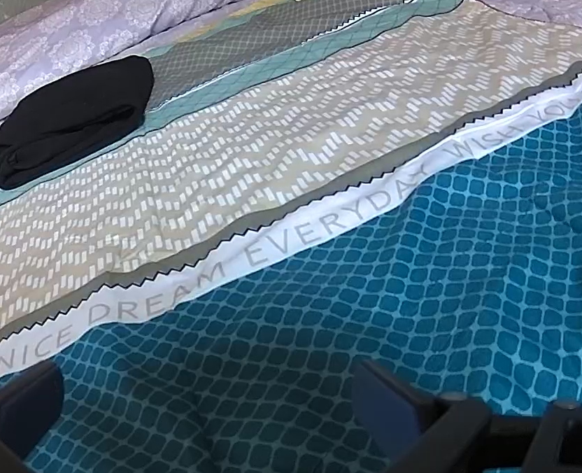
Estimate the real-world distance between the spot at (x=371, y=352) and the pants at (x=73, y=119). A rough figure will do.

approx. 0.52 meters

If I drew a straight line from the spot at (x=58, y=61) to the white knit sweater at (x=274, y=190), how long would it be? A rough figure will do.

not in this picture

